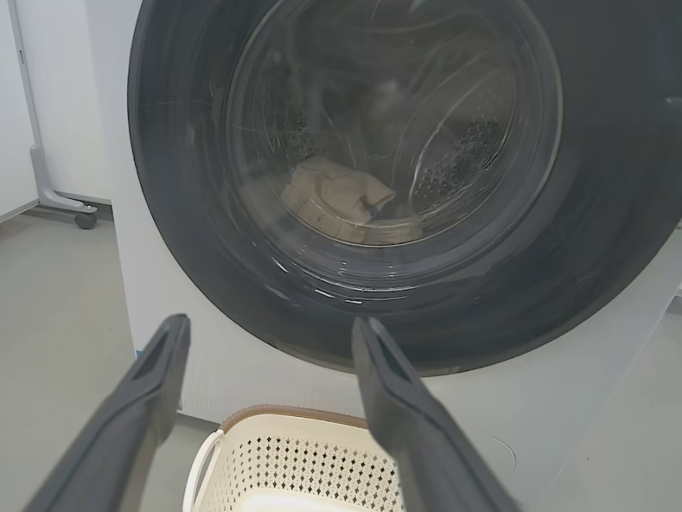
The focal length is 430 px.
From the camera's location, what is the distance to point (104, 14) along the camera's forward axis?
37.5 centimetres

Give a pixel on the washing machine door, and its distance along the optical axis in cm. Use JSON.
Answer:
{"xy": [615, 207], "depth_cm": 37.4}

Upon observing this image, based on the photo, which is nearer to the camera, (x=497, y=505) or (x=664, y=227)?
(x=497, y=505)

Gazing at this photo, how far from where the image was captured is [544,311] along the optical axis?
41.9 cm

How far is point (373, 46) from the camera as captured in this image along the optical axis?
0.408m

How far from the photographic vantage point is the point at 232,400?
60.0cm

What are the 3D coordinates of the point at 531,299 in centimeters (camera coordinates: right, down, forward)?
(17.2, 4.1, 42.1)

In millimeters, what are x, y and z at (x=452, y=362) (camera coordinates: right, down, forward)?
(111, 110, 453)

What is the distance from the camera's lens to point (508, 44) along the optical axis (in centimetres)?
37.9

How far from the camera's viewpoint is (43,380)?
0.681 meters

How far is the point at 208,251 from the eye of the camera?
1.437 ft

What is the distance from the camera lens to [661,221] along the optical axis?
1.184 ft

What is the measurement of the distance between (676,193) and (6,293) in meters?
1.180

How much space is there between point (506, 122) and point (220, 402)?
1.676ft

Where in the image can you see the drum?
[461, 150]

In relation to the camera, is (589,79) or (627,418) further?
(627,418)

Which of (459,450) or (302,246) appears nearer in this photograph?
(459,450)

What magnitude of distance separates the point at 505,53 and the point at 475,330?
252 mm

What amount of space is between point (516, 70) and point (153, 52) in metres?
0.314
